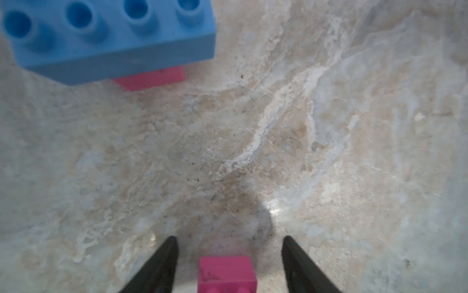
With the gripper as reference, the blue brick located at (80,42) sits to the left.
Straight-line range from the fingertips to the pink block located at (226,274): 0.015 metres.
